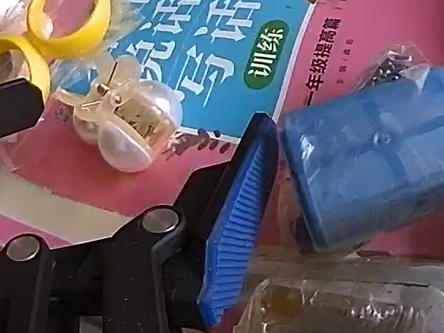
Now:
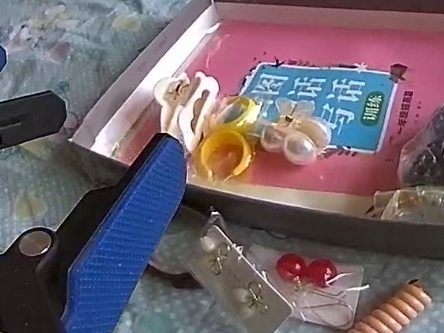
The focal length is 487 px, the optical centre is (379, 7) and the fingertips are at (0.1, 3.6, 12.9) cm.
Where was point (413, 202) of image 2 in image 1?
[296, 307]
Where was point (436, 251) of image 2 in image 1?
out of view
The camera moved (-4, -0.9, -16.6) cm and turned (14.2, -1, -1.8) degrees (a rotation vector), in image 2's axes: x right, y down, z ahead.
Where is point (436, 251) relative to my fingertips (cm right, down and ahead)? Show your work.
In image 1: out of view, so can't triangulate
Depth by eye ≈ 24.2 cm
Right of the camera ≈ 3.1 cm
Down from the camera ≈ 13.4 cm
From the fingertips = (right, down, depth) - fingertips = (3.1, 13.4, 24.2) - (0.1, 3.6, 12.9) = (3.0, 9.8, 11.3) cm
Between the fingers? no
